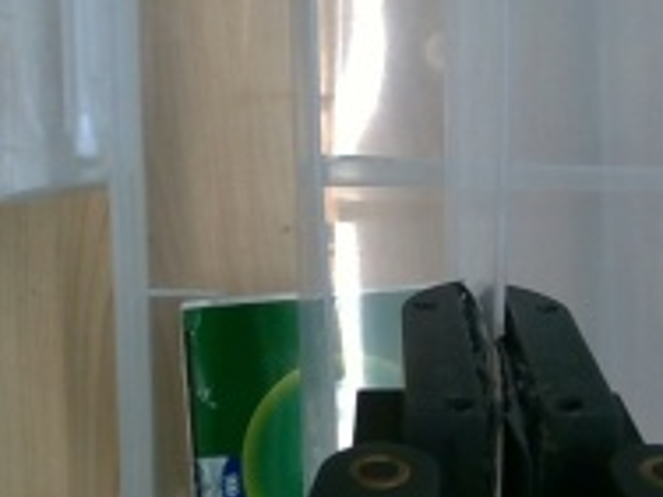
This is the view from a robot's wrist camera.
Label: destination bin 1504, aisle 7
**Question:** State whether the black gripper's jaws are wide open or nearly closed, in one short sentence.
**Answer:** The gripper's jaws are nearly closed.

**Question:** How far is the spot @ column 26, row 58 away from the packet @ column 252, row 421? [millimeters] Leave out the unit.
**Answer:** 106

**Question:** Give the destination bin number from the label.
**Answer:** Bin 1504

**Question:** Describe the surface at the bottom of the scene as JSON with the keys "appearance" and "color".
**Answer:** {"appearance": "wood grain", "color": "light brown"}

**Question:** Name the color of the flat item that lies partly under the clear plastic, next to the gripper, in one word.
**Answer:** Green

